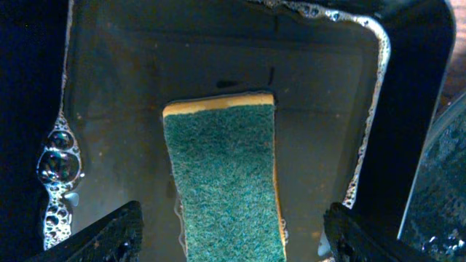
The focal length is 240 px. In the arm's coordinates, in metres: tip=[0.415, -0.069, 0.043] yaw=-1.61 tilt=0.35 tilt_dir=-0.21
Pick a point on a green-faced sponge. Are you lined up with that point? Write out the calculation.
Green-faced sponge: pixel (222, 175)
Where the gripper would land: (230, 194)
Offset right in the picture: about -0.003 m
Offset up in the picture: about 0.010 m
Picture right, in the arm's axes = (cos(yaw), sin(yaw)) = (cos(-1.61), sin(-1.61)) = (-0.039, -0.999)
Picture up, in the arm's axes = (-sin(yaw), cos(yaw)) = (0.999, -0.039)
Move = offset right * picture right + offset up * picture up = -0.003 * (-0.039, -0.999) + 0.010 * (0.999, -0.039) = (0.010, 0.003) m
Goal = tip + move = (0.415, -0.069) + (0.010, 0.003) = (0.425, -0.066) m
Length of the move = sqrt(0.010^2 + 0.003^2) = 0.010 m
Lined up (within 0.02 m)? 0.010 < 0.02, so yes
